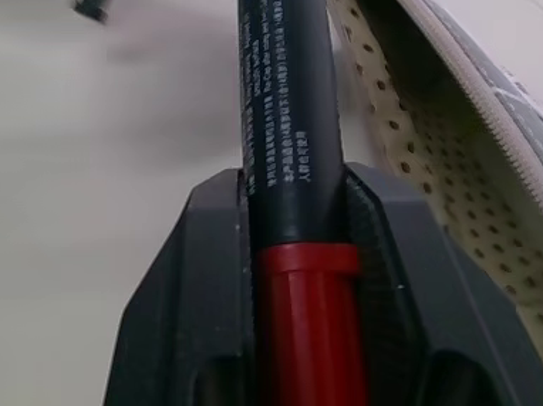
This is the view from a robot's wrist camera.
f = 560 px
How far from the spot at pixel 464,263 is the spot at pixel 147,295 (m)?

Roughly 0.038 metres

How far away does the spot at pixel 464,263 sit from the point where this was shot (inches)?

Roughly 2.7 inches

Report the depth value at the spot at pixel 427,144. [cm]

Roughly 20.2 centimetres

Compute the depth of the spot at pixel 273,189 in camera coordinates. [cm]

Roughly 8.6 centimetres

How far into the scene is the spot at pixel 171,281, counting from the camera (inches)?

Roughly 2.6 inches

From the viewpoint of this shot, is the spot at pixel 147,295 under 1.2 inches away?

No

